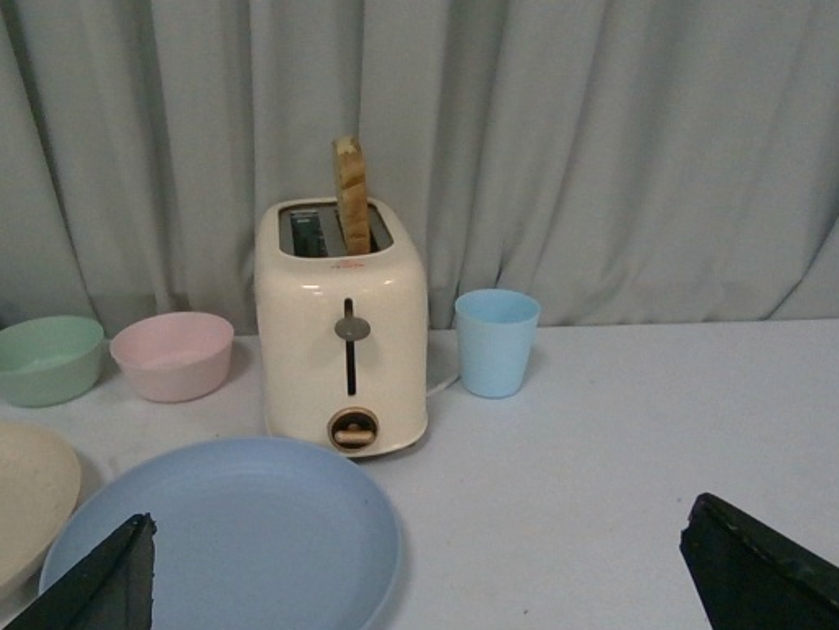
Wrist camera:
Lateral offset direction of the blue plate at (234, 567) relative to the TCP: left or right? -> I'm going with left.
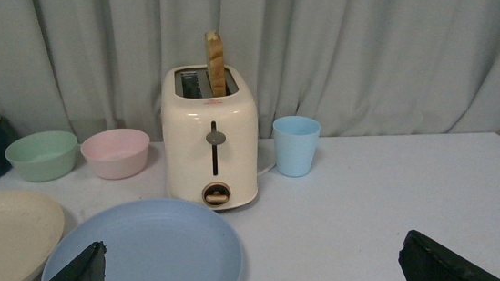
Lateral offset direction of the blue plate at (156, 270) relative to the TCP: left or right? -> I'm going with left.
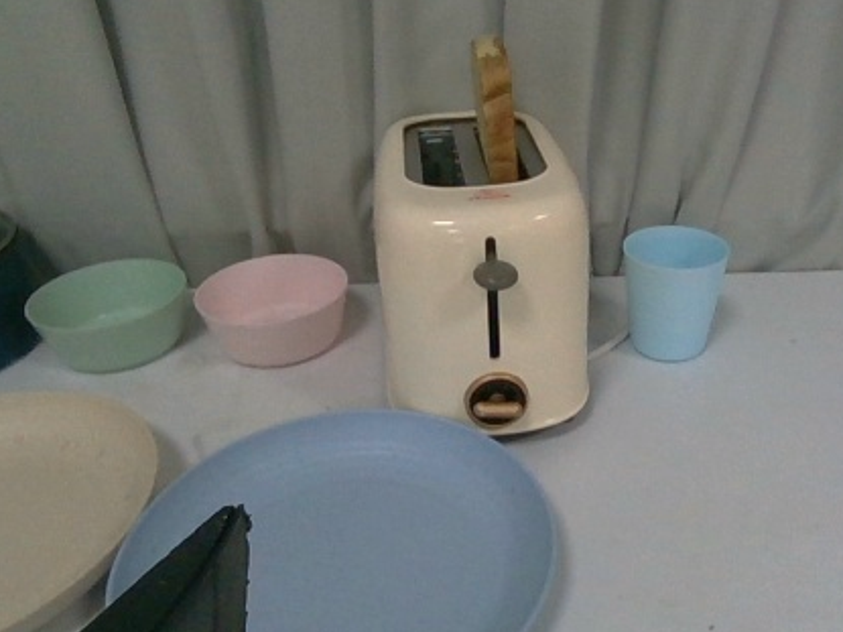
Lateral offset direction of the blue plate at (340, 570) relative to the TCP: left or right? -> I'm going with left.
